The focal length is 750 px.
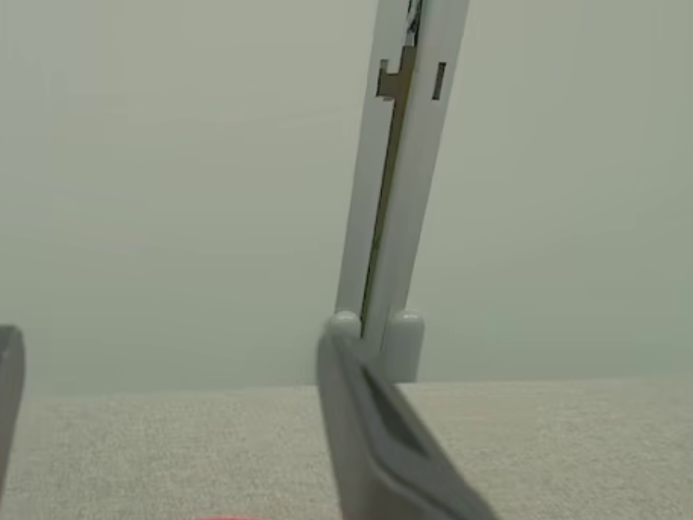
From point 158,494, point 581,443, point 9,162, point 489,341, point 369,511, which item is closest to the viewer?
point 369,511

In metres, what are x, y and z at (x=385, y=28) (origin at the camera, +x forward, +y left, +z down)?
(0.724, -0.032, -0.212)

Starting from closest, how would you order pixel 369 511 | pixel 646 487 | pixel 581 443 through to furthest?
pixel 369 511, pixel 646 487, pixel 581 443

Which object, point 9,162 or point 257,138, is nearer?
point 9,162

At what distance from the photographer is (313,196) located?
75.9cm

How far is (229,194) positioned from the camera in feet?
2.393

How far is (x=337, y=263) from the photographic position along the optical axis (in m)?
0.798

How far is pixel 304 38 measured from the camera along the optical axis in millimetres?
699

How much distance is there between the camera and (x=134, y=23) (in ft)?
2.106

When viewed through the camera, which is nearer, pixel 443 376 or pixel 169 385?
pixel 169 385

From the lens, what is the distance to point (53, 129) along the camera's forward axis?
64.8 cm

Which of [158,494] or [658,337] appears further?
[658,337]

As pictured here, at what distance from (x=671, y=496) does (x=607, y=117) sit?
523 mm

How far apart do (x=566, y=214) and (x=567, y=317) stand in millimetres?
124

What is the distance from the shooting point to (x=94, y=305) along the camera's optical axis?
0.723 m

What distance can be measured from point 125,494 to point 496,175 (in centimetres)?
59.2

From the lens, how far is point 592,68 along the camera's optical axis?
80.1 centimetres

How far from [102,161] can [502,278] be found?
445 mm

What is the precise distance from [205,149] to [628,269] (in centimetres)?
48.6

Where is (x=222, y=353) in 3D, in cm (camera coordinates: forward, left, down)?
(79.3, 13.1, 10.0)

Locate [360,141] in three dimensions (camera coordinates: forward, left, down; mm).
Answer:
(756, -10, -114)

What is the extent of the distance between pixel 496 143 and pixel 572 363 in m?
0.292

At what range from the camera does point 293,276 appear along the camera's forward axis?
0.786 metres
